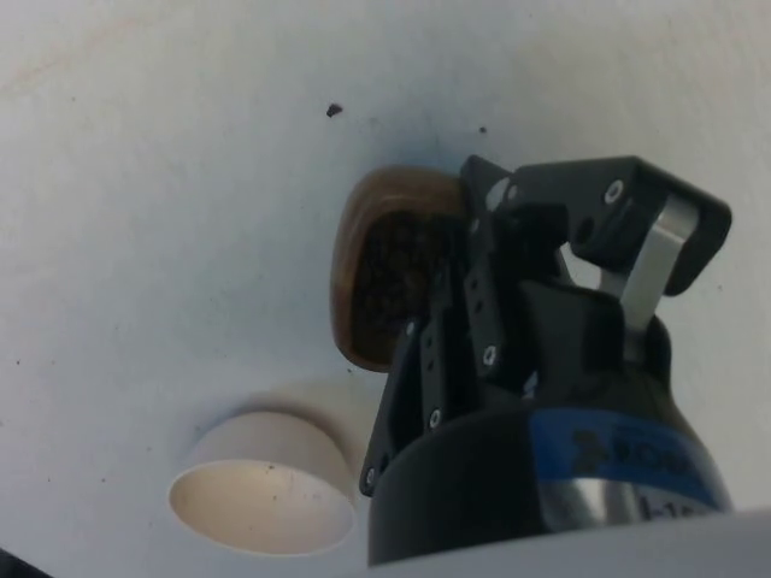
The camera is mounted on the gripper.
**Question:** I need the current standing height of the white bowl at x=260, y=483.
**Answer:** It's 5.7 cm tall.

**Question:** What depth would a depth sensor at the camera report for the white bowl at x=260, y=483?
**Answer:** Close to 51.8 cm.

